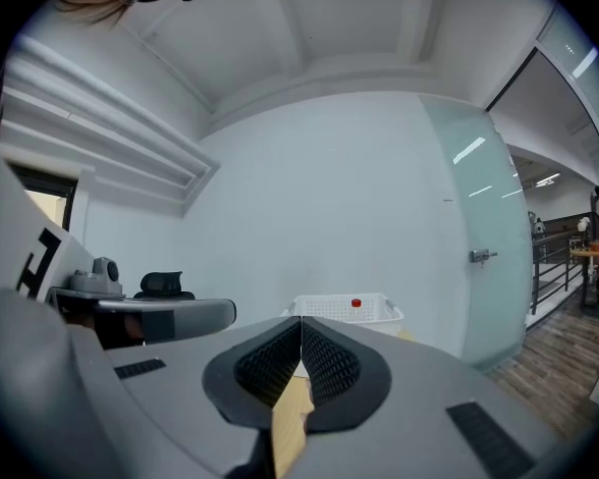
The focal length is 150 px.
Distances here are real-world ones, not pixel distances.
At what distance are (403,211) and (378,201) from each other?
0.18 meters

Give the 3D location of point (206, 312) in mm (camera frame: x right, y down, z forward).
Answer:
(-72, 56, 104)

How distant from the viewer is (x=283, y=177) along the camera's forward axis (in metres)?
1.09

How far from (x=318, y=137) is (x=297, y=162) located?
265mm

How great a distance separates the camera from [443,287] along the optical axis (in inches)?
30.78

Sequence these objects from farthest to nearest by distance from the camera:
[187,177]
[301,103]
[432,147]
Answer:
1. [187,177]
2. [301,103]
3. [432,147]

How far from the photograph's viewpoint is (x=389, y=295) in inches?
34.51

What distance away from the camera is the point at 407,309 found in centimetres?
84.2

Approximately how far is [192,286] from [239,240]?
0.72 m

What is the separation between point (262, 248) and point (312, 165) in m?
0.70

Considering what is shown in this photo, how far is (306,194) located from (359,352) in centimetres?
105.4

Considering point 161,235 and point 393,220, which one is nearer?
point 393,220

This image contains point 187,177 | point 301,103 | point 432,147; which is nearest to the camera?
point 432,147

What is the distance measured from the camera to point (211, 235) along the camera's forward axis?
1229mm

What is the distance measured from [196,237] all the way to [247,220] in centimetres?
57.6

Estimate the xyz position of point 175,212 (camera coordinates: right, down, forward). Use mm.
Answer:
(-1204, -259, 1265)

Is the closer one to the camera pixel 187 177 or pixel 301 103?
pixel 301 103

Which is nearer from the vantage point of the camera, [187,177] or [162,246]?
[162,246]

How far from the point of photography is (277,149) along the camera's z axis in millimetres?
1121

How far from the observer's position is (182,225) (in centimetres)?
133.0

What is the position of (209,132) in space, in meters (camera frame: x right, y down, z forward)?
(-1.067, -1.245, 1.456)

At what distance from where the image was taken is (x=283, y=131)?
1.12 m

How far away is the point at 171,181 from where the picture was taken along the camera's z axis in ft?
3.90
